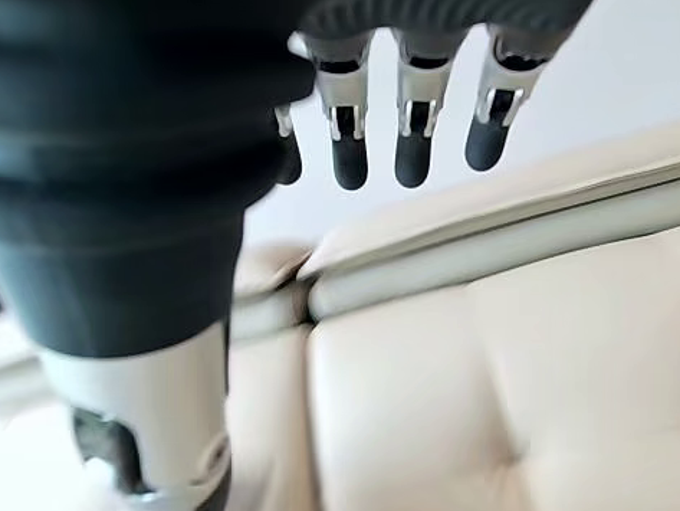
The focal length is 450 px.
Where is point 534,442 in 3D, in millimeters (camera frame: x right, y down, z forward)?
(187, 181, 442)

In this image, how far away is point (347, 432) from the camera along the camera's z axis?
0.480 meters

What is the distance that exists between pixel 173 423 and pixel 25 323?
4.2 centimetres

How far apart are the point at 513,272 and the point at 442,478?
0.239 m

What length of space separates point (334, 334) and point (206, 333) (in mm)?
470

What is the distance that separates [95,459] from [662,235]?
578mm

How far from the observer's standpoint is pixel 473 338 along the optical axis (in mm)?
496

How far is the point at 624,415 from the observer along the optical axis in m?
0.436

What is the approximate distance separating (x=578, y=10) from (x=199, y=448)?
0.126m

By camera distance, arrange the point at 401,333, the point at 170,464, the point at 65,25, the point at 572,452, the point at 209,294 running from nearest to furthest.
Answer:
the point at 65,25 → the point at 209,294 → the point at 170,464 → the point at 572,452 → the point at 401,333

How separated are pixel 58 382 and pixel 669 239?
23.04 inches

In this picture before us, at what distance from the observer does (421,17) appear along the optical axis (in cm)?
8.1

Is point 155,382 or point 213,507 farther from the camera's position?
point 213,507

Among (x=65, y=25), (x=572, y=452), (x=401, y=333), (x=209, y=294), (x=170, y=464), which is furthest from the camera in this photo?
(x=401, y=333)

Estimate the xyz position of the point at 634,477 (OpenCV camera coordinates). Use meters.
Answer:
(0.266, 0.201, 0.415)

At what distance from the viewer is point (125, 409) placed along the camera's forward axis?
9.1cm

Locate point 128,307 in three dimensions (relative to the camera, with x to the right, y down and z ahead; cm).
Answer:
(-3.1, 0.8, 6.6)

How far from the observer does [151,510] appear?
121 mm

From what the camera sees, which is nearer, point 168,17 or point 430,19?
point 168,17

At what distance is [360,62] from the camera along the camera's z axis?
0.542 feet

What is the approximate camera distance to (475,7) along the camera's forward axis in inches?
3.08

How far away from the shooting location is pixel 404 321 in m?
0.533

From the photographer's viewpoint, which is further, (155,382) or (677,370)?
(677,370)
